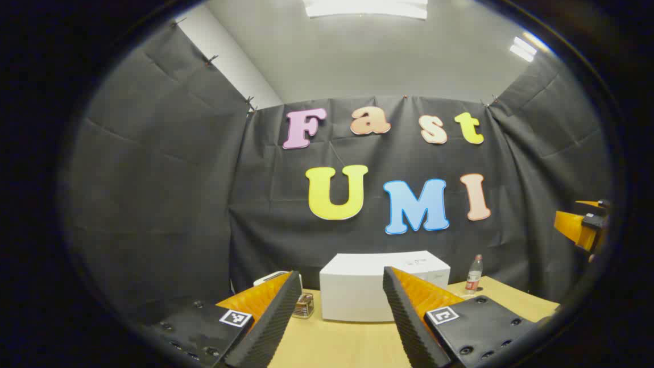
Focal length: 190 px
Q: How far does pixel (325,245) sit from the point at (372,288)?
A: 0.46 m.
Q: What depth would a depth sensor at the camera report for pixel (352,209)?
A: 0.95 m.
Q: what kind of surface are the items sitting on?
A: a light wood-colored tabletop
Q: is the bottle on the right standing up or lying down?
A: standing upright
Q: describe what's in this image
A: A fisheye view past two gripper fingers shows a white box-like object, a bottle and a few other items in front of a black curtain with colorful letters spelling "Fast UMI".
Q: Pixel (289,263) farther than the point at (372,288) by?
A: 0.43 m.
